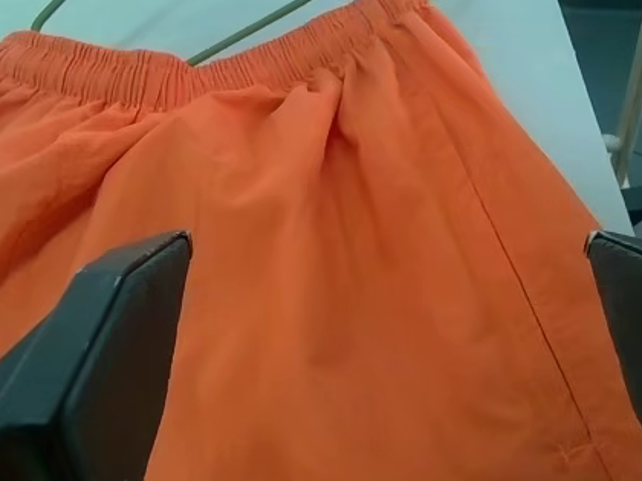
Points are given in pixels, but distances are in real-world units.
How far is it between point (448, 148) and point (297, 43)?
0.318 ft

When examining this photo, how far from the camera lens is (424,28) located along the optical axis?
0.25 metres

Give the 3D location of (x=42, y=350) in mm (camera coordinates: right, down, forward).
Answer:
(-31, 12, 67)

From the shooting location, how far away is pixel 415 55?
0.24m

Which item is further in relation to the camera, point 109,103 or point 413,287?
point 109,103

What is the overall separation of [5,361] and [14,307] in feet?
0.54

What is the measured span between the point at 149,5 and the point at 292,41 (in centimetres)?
12.5

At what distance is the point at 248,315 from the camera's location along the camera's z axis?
18.4cm

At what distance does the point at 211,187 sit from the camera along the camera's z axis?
211mm

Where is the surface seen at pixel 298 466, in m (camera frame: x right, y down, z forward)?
(-0.006, 0.059, 0.157)

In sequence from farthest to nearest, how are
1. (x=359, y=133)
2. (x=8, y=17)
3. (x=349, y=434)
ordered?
1. (x=8, y=17)
2. (x=359, y=133)
3. (x=349, y=434)

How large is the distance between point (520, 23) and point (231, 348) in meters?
0.19

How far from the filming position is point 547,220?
7.05 inches

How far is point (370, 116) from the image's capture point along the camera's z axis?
222 mm

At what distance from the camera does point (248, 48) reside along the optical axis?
293 millimetres

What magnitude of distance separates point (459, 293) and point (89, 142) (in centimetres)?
15.5

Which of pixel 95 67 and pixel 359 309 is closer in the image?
pixel 359 309

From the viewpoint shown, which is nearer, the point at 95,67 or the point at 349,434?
the point at 349,434

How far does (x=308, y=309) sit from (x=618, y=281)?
0.10 m

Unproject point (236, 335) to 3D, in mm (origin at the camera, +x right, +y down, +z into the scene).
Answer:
(-25, 28, 181)

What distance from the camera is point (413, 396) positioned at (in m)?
0.17

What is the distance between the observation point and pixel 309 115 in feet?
0.75

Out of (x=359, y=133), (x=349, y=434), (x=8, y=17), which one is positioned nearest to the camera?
(x=349, y=434)
